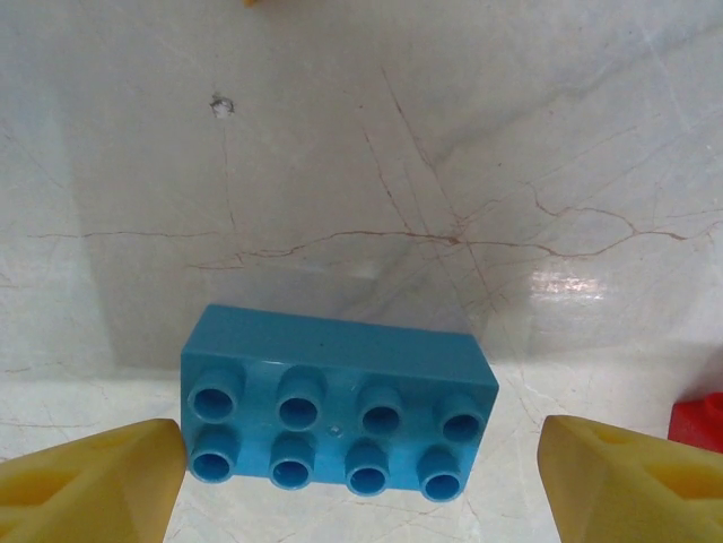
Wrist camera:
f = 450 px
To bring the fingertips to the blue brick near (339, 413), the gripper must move 0.4 centimetres to the left, 0.7 centimetres up and 0.0 centimetres forward.
